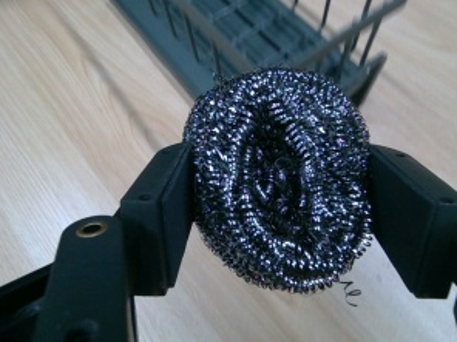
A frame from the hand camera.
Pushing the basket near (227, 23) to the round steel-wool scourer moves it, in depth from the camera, closer
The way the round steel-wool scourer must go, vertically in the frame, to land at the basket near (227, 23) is up.
